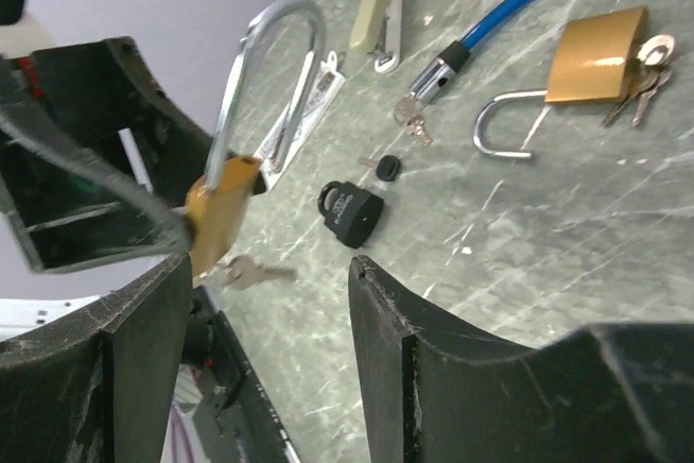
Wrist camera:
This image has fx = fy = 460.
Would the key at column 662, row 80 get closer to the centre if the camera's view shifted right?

yes

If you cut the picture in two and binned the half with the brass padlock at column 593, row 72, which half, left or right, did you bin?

right

